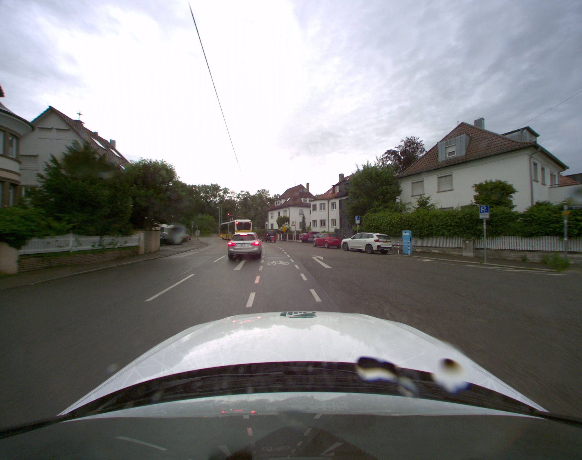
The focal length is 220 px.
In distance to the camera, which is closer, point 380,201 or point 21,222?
point 21,222

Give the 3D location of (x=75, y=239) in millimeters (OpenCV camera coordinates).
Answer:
(-11116, 566, 11032)

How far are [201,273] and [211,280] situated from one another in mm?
1179

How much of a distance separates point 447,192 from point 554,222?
9276 millimetres

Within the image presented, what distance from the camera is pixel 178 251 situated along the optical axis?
681 inches

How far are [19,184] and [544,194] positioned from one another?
39.0 meters

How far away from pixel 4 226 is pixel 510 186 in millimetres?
28474

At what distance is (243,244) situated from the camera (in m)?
11.0

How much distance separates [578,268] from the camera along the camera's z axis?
968cm

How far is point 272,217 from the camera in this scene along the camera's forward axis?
2267 inches

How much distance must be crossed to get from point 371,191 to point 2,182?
3066 centimetres

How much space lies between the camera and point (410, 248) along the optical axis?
16408 mm

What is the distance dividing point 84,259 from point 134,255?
3018 mm

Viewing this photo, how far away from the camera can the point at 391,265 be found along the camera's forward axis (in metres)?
9.09

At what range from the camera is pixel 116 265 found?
10.7 meters

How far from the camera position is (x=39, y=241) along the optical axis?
9521mm

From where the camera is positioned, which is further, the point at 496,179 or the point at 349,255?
the point at 496,179

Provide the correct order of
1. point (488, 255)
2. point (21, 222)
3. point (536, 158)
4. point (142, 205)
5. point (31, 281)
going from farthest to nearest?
point (536, 158) → point (142, 205) → point (488, 255) → point (21, 222) → point (31, 281)

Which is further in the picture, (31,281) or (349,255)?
(349,255)

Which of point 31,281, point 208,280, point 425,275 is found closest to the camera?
point 208,280

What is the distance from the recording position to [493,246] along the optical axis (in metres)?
13.6

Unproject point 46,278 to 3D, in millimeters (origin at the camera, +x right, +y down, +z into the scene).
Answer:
(-9218, 1819, 8068)

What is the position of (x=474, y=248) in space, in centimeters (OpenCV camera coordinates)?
(1159, 126, 1410)
